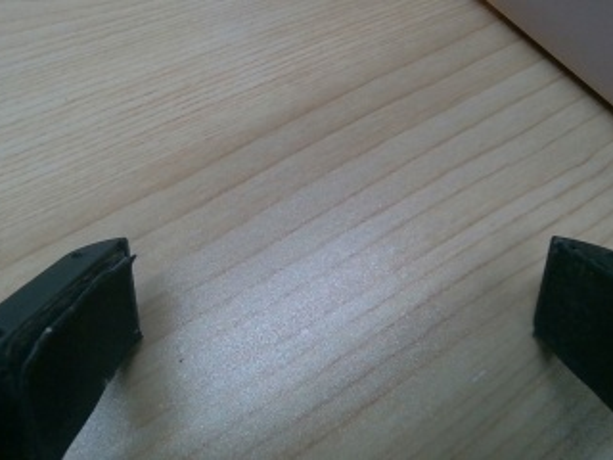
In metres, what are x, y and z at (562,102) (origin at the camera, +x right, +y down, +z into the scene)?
(0.081, -0.041, 0.135)

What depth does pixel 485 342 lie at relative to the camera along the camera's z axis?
0.101m

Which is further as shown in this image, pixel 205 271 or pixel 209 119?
pixel 209 119

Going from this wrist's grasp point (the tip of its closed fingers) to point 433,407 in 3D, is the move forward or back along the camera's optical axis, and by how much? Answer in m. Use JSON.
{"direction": "back", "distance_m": 0.020}

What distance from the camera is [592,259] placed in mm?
75

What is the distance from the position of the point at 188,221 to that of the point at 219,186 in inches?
0.52

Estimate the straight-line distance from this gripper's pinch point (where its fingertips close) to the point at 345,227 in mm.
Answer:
10

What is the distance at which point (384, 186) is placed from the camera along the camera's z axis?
11.9cm

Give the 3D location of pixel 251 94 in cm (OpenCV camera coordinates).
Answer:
(-1.8, -4.3, 13.2)

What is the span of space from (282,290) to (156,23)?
109mm

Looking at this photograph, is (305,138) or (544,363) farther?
(305,138)

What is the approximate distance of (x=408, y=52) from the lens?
0.468 ft

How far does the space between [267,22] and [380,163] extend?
0.070m

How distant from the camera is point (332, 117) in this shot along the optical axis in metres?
0.129

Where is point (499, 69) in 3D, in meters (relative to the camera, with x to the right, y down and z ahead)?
(0.064, -0.053, 0.140)

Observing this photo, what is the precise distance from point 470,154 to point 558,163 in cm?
2.6

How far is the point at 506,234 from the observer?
11.3cm

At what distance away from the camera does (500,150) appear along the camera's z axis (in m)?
0.126

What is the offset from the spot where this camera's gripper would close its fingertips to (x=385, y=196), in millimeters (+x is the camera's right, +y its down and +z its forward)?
(17, -17, 4)

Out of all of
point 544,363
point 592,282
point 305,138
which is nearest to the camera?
point 592,282

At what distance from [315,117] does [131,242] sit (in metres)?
0.065

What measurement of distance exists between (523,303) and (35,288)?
10.6cm

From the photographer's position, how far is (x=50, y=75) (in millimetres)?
134

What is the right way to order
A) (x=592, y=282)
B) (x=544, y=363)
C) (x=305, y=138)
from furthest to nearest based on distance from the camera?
1. (x=305, y=138)
2. (x=544, y=363)
3. (x=592, y=282)

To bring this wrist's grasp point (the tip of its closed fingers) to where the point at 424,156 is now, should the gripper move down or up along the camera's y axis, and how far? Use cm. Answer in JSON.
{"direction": "up", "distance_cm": 2.9}

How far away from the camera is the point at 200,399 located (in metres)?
0.092

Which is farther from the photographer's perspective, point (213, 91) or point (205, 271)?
point (213, 91)
